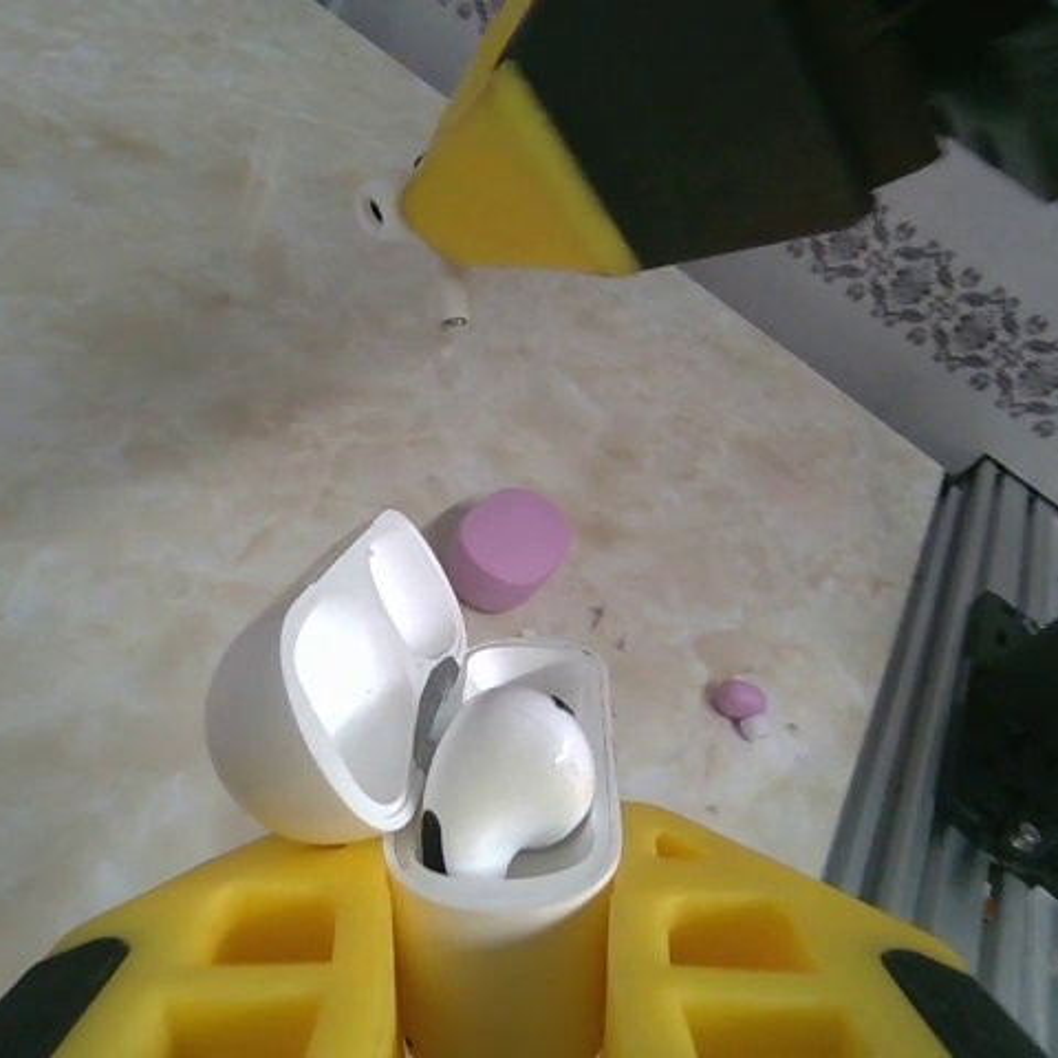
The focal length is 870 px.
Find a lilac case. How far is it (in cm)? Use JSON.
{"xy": [508, 545], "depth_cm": 34.3}
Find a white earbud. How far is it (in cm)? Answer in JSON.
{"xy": [391, 210], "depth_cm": 15.2}
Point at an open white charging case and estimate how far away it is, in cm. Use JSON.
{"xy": [494, 882], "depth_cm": 7.2}
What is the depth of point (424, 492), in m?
0.379
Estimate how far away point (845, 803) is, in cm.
36.1
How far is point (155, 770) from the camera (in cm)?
25.0
